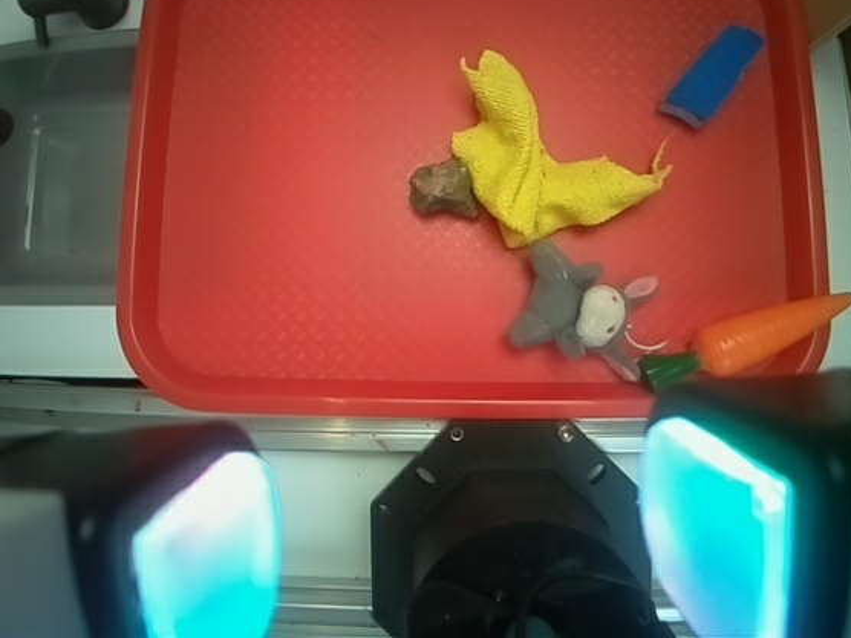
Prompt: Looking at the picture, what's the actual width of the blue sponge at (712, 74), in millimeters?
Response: Approximately 29 mm.

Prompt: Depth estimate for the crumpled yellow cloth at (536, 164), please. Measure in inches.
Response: Depth: 10.8 in.

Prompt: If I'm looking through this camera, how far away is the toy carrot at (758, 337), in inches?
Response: Roughly 10.8 in from the viewpoint.

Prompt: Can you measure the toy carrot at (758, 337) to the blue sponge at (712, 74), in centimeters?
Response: I get 15.6 cm.

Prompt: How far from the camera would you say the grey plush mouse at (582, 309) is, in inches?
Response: I'd say 10.4 in.

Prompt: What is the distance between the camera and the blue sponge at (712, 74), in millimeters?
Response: It's about 292 mm away.

